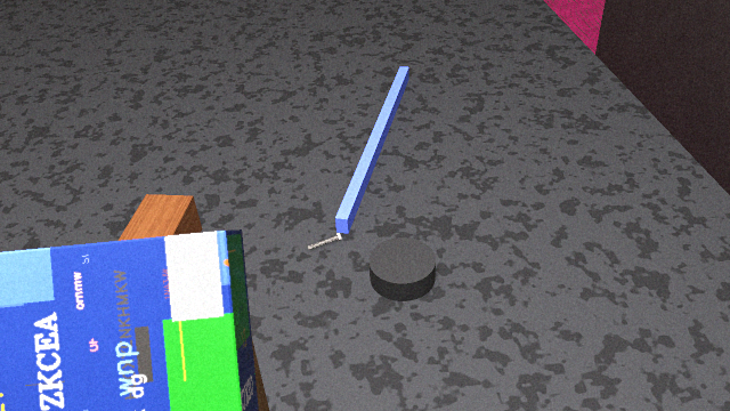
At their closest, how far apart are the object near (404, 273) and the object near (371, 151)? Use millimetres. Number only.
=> 36
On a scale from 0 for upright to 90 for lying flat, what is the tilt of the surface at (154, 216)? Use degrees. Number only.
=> 90
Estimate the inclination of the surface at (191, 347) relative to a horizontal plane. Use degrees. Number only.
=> 50
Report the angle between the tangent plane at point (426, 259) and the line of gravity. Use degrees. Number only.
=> 90
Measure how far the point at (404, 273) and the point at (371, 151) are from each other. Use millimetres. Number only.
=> 140
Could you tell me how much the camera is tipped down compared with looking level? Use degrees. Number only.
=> 39
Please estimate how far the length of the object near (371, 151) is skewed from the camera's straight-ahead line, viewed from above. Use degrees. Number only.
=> 16
